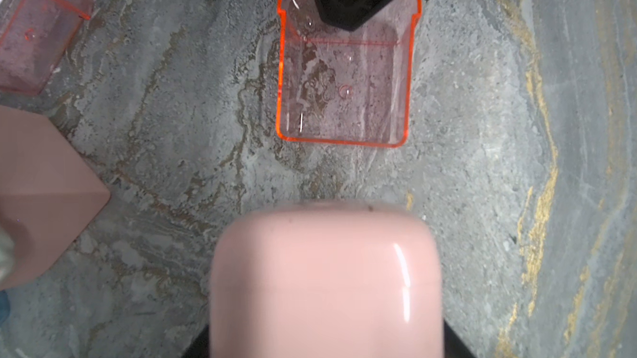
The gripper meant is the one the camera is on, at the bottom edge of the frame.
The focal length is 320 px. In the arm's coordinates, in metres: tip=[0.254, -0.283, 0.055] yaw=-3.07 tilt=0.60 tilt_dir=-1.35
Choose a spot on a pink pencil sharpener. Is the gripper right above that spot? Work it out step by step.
Pink pencil sharpener: pixel (326, 268)
Spot straight below the gripper: (331, 333)
Gap right in the picture ≈ 0.002 m
Gap up in the picture ≈ 0.024 m
Picture right, in the arm's axes = (cos(yaw), sin(yaw)) = (cos(-3.07), sin(-3.07)) = (-0.997, -0.072)
Picture up, in the arm's axes = (-sin(yaw), cos(yaw)) = (0.072, -0.997)
Move = gap right × picture right + gap up × picture up = 0.002 × (-0.997, -0.072) + 0.024 × (0.072, -0.997) = (0.000, -0.024) m
Goal = tip + move = (0.254, -0.283) + (0.000, -0.024) = (0.254, -0.307) m
Length of the move = √(0.000² + (-0.024)²) = 0.024 m
Lined up (within 0.02 m)? 0.024 ≥ 0.02, so no
